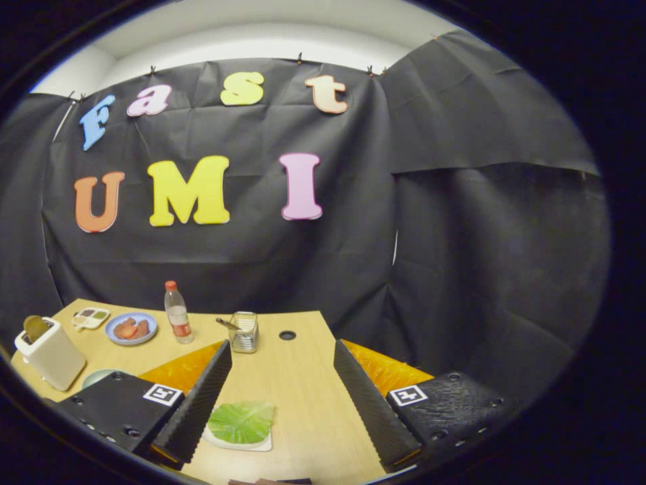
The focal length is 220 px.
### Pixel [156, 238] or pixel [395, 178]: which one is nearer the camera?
pixel [156, 238]

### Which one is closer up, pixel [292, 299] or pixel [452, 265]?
pixel [452, 265]

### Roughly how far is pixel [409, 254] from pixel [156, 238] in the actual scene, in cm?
105 cm

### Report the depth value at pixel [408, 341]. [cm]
77 cm

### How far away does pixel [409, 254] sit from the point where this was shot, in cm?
83 cm

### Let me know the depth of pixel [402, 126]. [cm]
77 cm

